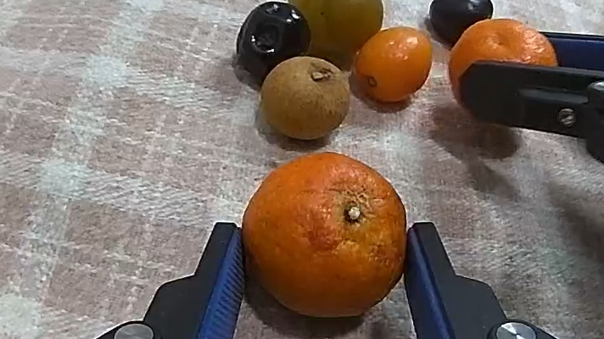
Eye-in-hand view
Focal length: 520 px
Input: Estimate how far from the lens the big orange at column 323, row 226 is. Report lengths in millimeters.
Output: 105 millimeters
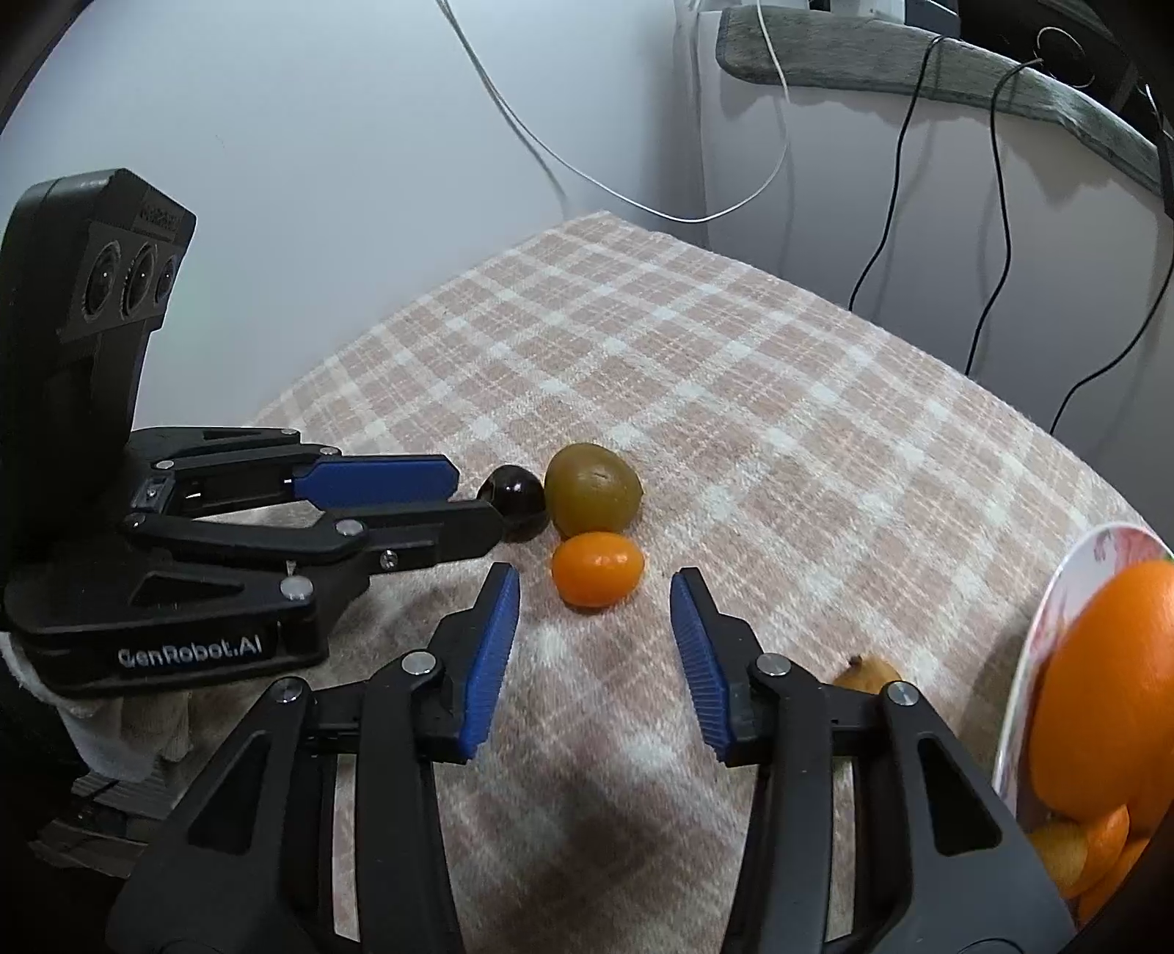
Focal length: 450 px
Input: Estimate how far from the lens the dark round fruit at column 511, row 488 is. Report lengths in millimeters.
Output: 155 millimeters
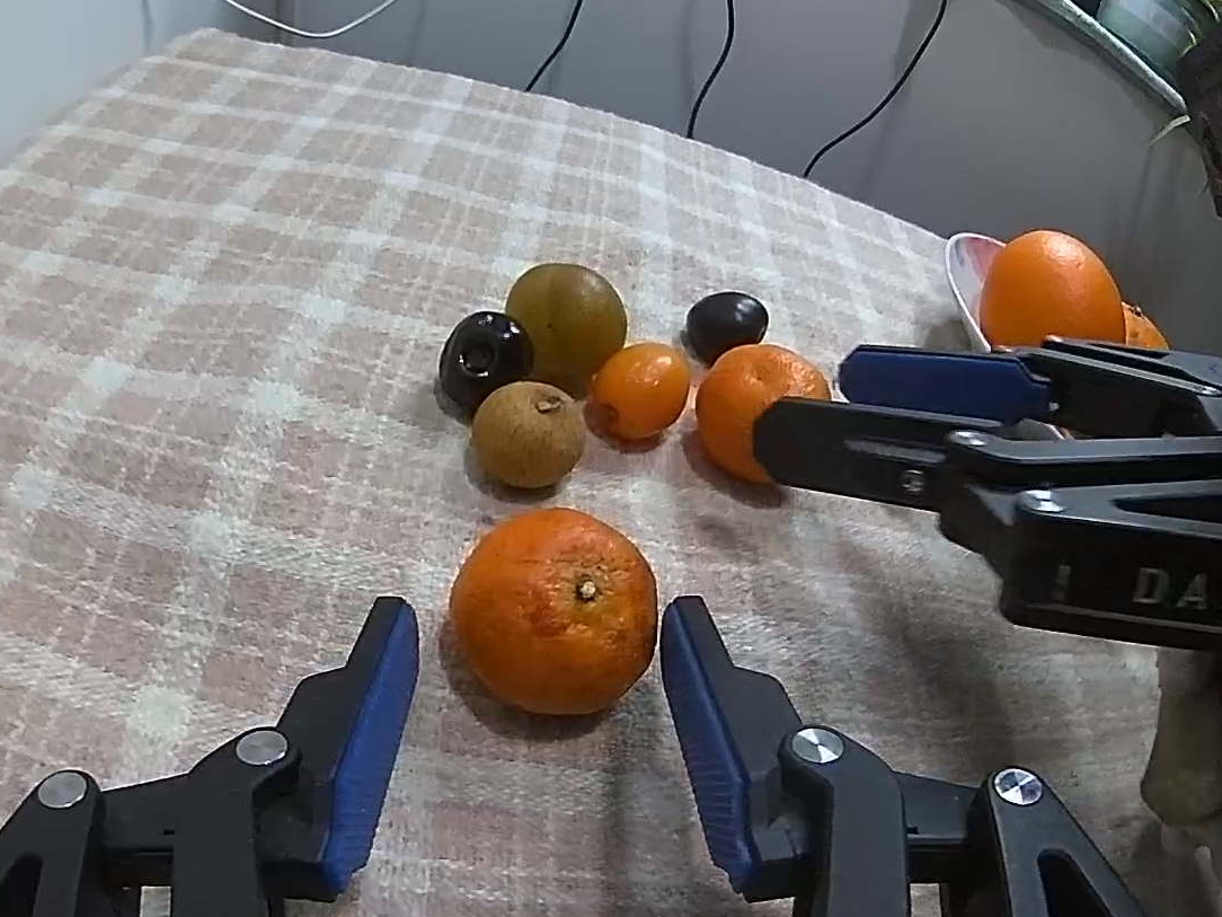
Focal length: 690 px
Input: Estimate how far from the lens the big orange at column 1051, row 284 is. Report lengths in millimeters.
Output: 199 millimeters
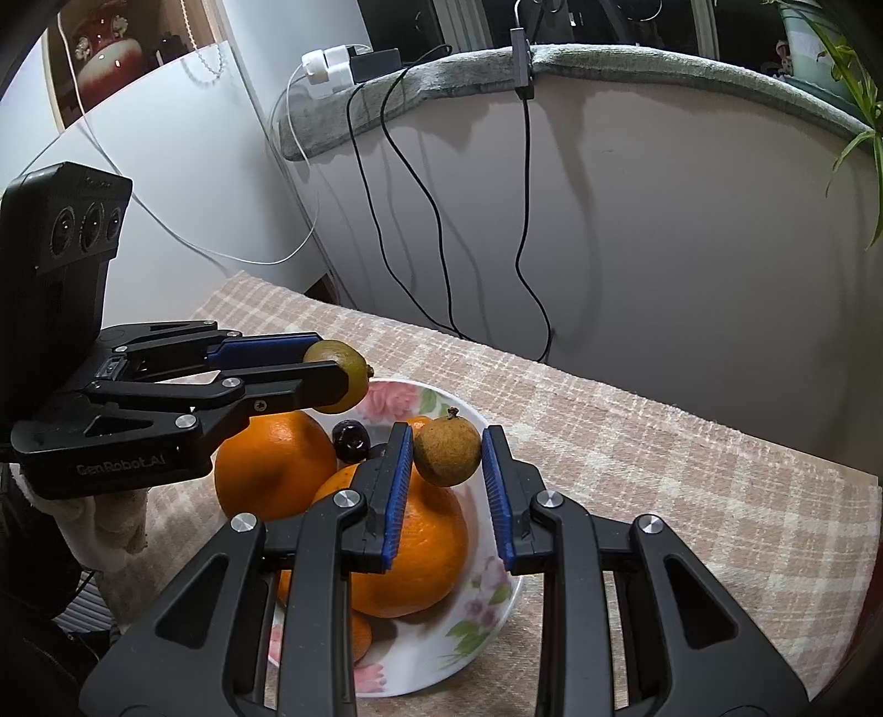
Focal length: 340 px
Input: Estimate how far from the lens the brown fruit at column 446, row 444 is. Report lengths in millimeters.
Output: 116 millimeters
